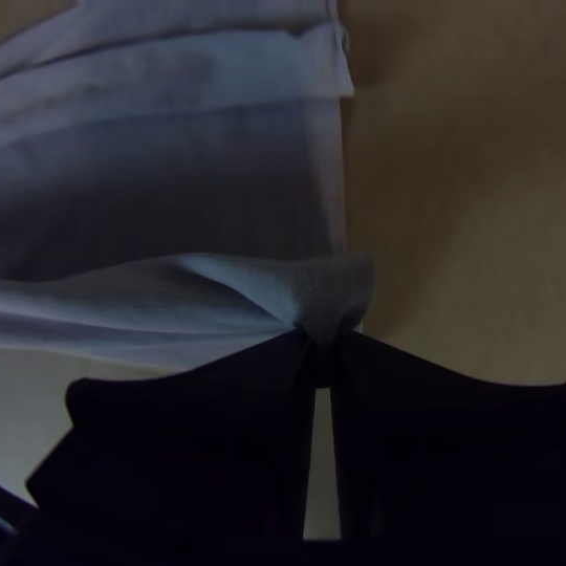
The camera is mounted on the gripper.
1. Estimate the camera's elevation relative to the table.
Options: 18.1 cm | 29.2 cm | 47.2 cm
18.1 cm
